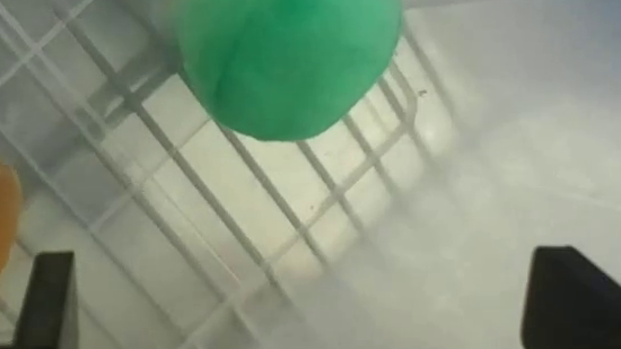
(1) whats closer to the camera the spot at pixel (566, 3) or the spot at pixel (364, 200)
Solution: The spot at pixel (566, 3).
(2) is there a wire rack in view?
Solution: yes, there's a white wire rack in view.
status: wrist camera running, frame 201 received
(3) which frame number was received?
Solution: frame 201
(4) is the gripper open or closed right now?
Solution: open
(5) What's the 3D distance the spot at pixel (448, 98) to the spot at pixel (360, 55)?
Solution: Roughly 9.6cm.
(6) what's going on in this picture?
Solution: a smooth green object sits on or above a white wire rack over a pale surface, with an orange thing at the left edge and two dark gripper fingers at the bottom corners.
(7) From where the camera stands, is the point at (291, 27) or the spot at pixel (158, 201) closer?
Solution: The point at (291, 27).
